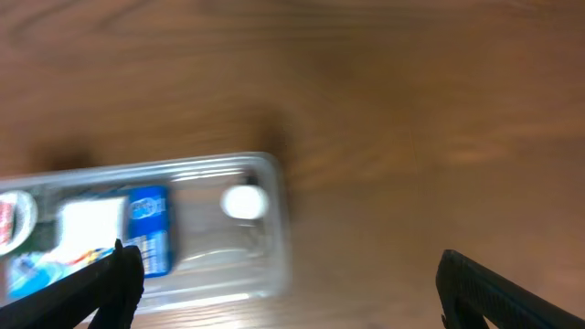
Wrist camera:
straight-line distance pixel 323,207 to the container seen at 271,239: 3.0 inches
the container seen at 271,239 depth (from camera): 14.5 inches
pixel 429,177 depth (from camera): 15.2 inches
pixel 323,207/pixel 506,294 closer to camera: Pixel 506,294
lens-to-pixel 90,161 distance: 14.3 inches
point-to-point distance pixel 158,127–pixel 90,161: 3.6 inches
